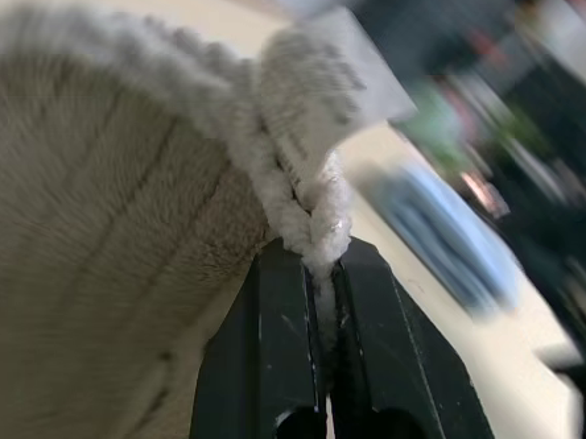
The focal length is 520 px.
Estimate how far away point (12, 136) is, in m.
0.103
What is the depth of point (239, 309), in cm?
7.1
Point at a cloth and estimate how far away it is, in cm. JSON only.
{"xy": [421, 207], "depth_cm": 48.3}
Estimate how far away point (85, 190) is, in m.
0.106
